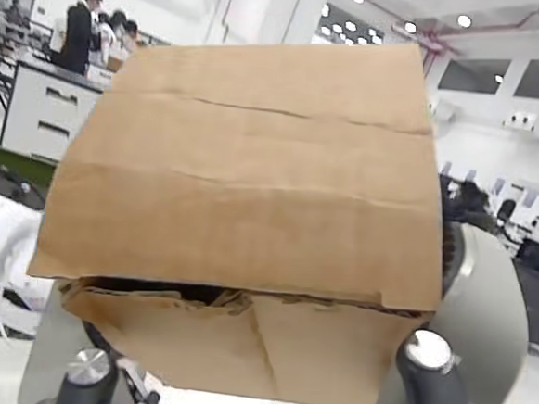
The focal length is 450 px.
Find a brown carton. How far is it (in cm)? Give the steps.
Location: (241, 217)
Edge pixels: (41, 228), (440, 228)
Size in pixels = 440 - 41 = 399 px
Real size ≈ 7.5 cm
Distance = focal length * real size / size in pixels = 450 * 7.5 / 399 = 8.5 cm
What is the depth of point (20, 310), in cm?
42.1
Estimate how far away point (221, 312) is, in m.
0.084
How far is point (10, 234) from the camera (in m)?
0.432
